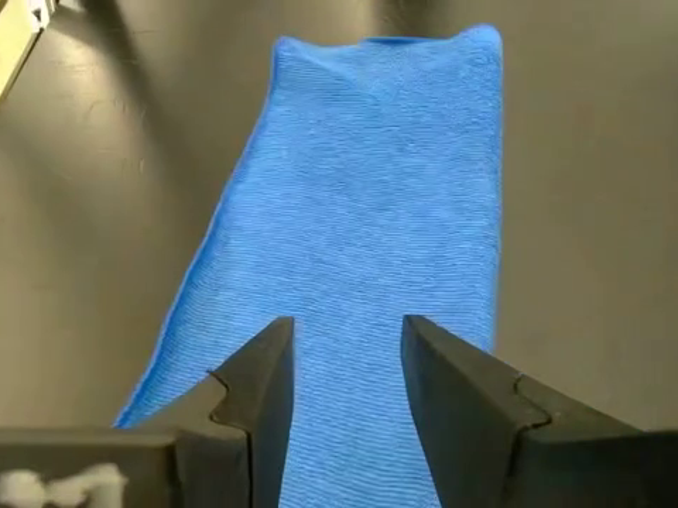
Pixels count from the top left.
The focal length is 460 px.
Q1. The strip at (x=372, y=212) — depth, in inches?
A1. It's roughly 8.8in from the lens.

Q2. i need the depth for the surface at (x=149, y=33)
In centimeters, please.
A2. Somewhere near 35.4cm.

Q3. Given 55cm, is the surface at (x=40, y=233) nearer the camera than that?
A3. yes

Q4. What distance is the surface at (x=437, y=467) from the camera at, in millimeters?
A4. I'd estimate 86mm.

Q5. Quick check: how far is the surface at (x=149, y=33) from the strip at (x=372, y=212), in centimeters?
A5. About 26.5cm apart.

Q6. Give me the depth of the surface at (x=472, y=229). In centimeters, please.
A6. I'd say 20.9cm.

